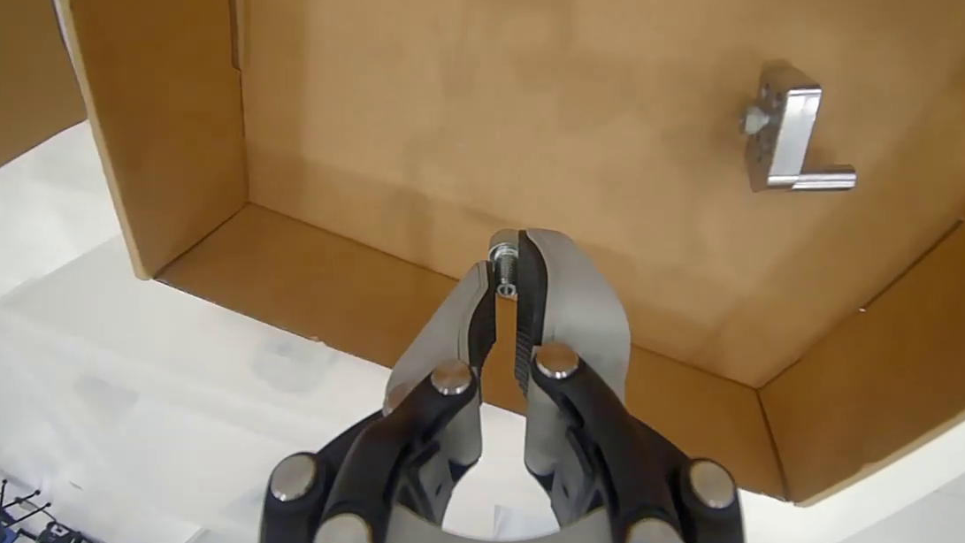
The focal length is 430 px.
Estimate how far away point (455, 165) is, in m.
0.186
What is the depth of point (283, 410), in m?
0.166
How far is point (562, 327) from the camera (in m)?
0.102
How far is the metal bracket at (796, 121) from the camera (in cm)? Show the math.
True size ≈ 4.4 cm
Edge pixels: (790, 65), (804, 191)
Size in pixels = √((804 − 790)² + (191 − 65)²) = 127 px
Distance = focal length × true size ÷ size in pixels = 430 × 4.4 ÷ 127 = 14.9 cm
